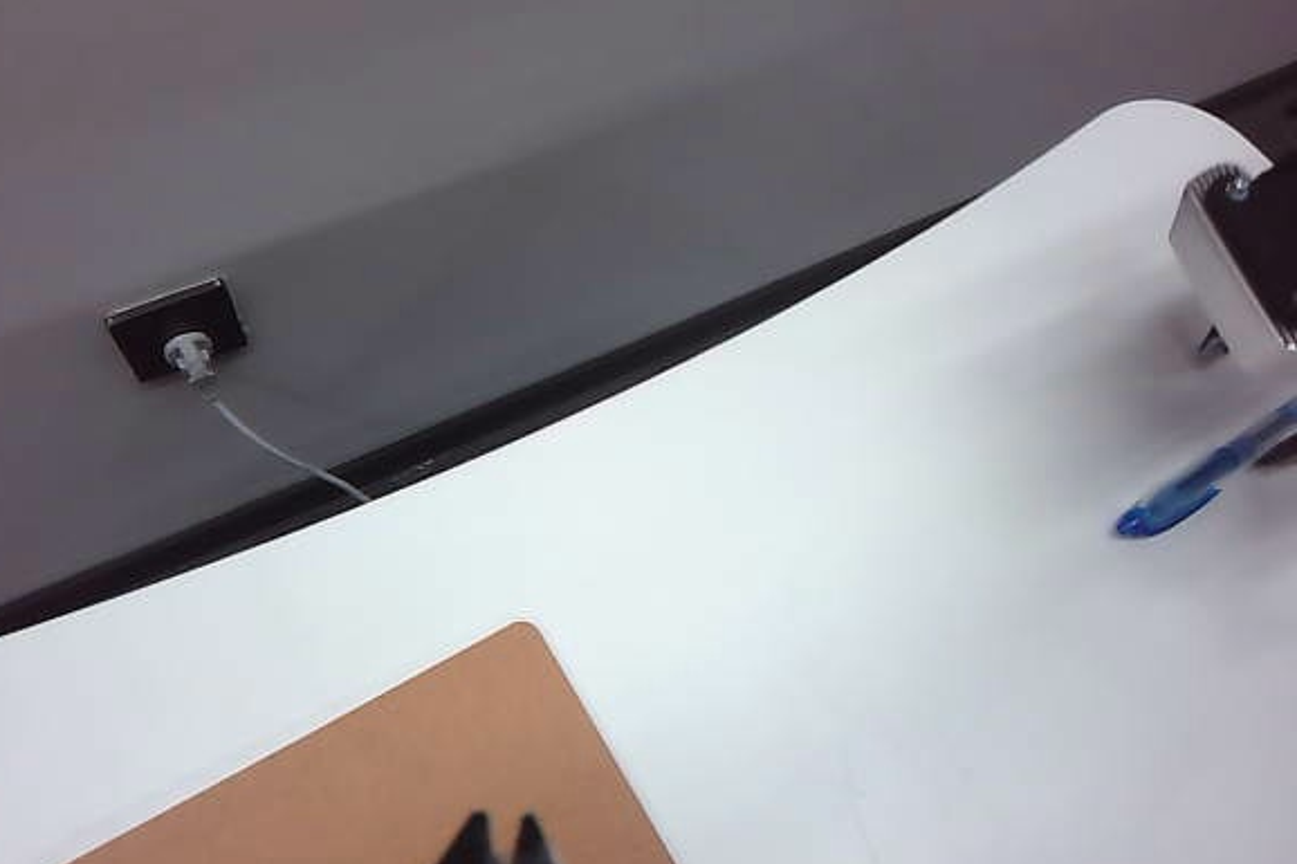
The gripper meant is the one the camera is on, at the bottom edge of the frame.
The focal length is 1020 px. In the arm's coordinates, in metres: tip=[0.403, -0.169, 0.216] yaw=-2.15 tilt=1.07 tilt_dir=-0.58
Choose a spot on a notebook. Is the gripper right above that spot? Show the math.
Notebook: pixel (313, 826)
Where the gripper would land: below the image
Gap right in the image ~ -0.079 m
Gap up in the image ~ 0.053 m
Image right, in the arm's axes = (cos(yaw), sin(yaw)) = (cos(-2.15), sin(-2.15)) = (-0.547, -0.837)
Image up, in the arm's axes = (-sin(yaw), cos(yaw)) = (0.837, -0.547)
Move = gap right * image right + gap up * image up = -0.079 * (-0.547, -0.837) + 0.053 * (0.837, -0.547) = (0.088, 0.037) m
New position = tip + move = (0.403, -0.169) + (0.088, 0.037) = (0.491, -0.132) m
Length of the move = sqrt(0.088**2 + 0.037**2) = 0.095 m
Lined up (within 0.02 m)? 0.095 >= 0.02, so no
